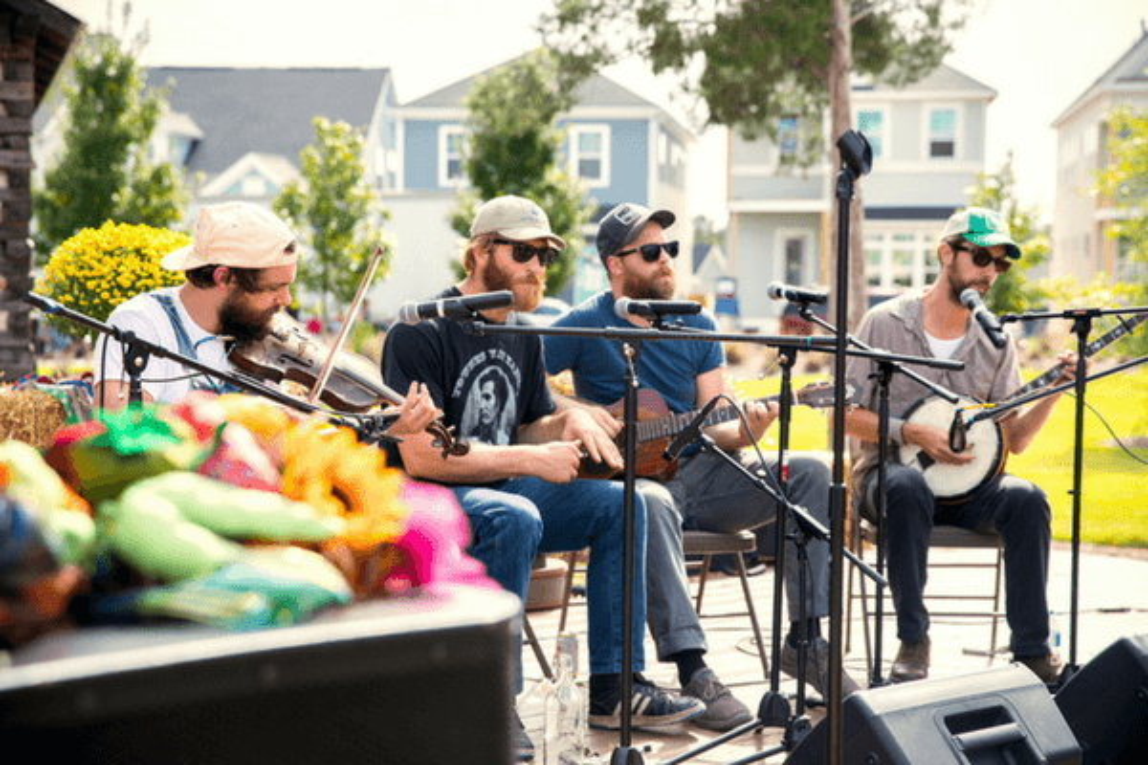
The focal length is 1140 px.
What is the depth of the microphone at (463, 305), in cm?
232.2
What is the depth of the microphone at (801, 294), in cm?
271.7
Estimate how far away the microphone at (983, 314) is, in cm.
284.5
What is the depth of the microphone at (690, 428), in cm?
267.9
